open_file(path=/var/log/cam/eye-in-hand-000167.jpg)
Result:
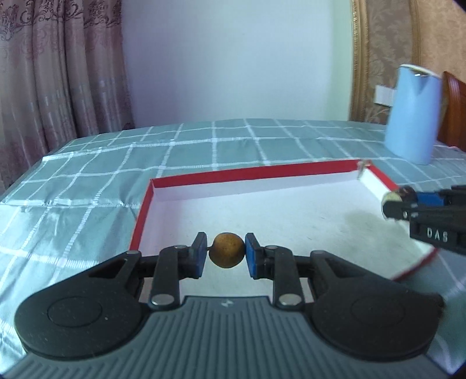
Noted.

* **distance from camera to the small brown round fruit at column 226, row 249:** 137 mm
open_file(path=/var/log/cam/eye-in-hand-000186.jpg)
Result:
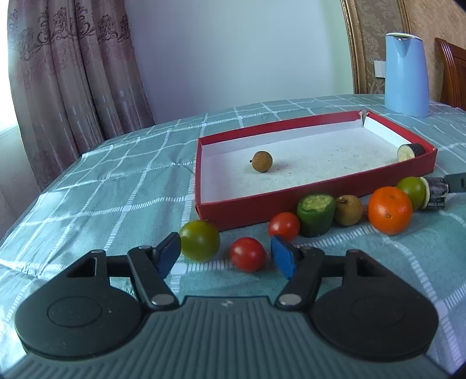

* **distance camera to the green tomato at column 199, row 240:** 160 mm
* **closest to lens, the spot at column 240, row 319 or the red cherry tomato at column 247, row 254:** the spot at column 240, row 319
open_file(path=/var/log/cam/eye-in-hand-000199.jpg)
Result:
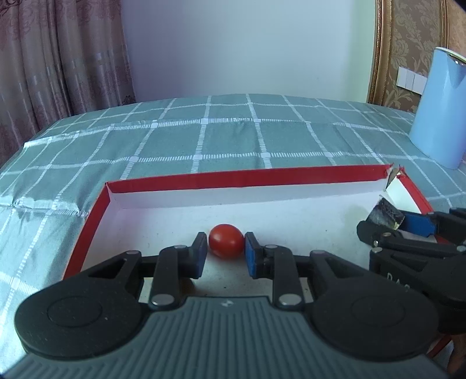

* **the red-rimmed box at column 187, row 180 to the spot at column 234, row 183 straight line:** 44 mm
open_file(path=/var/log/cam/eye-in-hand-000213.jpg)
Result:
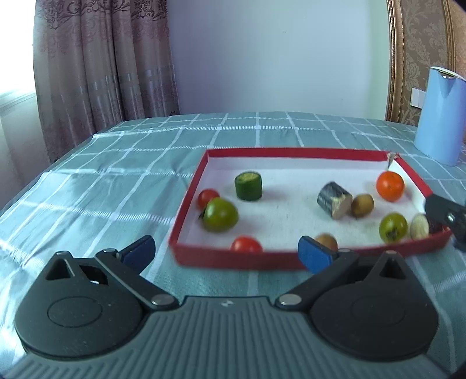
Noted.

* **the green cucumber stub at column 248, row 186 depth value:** 250 mm
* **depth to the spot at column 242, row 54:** 1022 mm
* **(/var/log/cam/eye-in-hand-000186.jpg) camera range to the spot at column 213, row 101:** 1209 mm
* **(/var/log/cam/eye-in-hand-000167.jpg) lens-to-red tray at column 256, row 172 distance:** 283 mm
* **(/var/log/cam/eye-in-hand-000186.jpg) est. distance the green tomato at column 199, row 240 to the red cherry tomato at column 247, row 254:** 38 mm
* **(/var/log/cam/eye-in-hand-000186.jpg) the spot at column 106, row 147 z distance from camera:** 550 mm
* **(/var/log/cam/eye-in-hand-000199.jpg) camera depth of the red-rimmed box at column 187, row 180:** 197 mm
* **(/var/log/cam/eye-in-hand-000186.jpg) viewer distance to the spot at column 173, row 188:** 287 mm
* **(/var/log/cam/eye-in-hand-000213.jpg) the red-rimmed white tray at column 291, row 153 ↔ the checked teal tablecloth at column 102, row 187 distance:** 306 mm
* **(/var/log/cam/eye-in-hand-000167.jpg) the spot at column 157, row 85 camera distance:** 1095 mm
